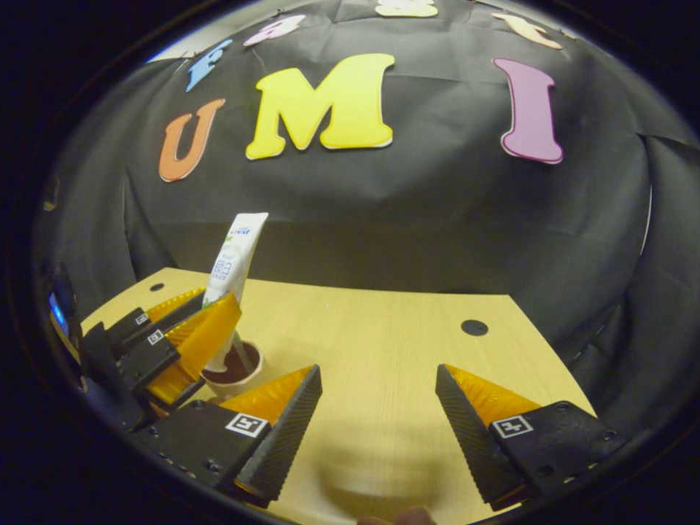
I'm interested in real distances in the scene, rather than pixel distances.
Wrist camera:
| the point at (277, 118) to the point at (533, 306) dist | 77.7 cm |
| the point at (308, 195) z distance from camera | 45.5 cm |
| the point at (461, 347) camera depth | 30.9 cm |
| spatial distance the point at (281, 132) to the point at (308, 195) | 18.9 cm |
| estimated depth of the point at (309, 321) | 40.3 cm |
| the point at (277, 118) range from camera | 41.5 cm |
